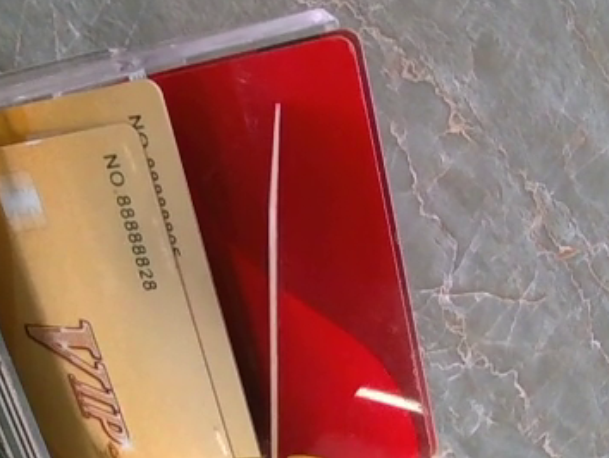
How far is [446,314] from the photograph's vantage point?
222 mm

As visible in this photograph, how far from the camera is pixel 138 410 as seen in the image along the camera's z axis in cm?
12.8

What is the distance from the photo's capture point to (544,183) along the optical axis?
0.762ft

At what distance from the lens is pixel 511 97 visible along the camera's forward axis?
0.219 meters

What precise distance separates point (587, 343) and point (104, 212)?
0.675 feet

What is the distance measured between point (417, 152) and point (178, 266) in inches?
4.34

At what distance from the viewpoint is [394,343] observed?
0.125 meters

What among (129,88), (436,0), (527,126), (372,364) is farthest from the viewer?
(527,126)

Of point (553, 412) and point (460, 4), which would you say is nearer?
point (460, 4)

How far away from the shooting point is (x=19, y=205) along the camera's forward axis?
116mm

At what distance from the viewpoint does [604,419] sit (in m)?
0.271

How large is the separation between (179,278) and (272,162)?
25mm

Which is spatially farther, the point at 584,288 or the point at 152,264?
the point at 584,288

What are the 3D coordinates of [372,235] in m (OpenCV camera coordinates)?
(0.012, 0.001, 0.118)

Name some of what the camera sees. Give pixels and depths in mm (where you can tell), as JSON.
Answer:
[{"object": "red card", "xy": [334, 260], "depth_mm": 120}, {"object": "clear tray", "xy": [33, 88]}, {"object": "thin pale credit card", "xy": [276, 279], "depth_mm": 120}]

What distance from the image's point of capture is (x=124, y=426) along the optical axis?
0.131m

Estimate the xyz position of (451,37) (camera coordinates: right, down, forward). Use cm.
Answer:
(4.3, -5.7, 20.4)
